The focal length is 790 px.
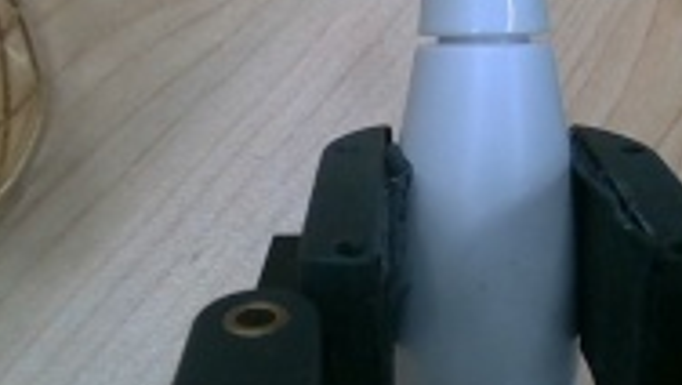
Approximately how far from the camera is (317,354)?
0.221 ft

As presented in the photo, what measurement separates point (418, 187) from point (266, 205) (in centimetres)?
7.7

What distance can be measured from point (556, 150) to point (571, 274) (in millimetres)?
15

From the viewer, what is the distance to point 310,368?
0.215 feet

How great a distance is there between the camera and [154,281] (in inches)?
6.37

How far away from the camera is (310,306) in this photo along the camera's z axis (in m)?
0.074

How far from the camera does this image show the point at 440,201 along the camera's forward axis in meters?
0.090

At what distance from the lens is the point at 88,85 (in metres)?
0.170

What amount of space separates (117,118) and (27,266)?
0.035 metres

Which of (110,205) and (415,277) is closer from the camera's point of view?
(415,277)

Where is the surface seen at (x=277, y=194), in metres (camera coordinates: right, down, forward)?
(-0.013, 0.000, 0.166)

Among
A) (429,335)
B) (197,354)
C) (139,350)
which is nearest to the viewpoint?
(197,354)

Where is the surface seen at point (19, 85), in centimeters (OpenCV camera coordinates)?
(-6.0, -2.0, 15.1)

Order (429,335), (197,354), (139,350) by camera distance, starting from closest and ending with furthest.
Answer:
1. (197,354)
2. (429,335)
3. (139,350)

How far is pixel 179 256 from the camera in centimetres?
16.3

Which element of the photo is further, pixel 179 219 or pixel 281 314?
pixel 179 219

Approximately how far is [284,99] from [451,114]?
0.282 ft

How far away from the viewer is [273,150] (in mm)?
168

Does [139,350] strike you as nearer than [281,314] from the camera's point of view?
No

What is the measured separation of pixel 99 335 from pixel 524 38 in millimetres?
109

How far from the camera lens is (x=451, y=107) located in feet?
0.289

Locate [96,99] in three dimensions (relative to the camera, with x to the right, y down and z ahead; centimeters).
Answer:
(-5.1, -2.0, 16.9)
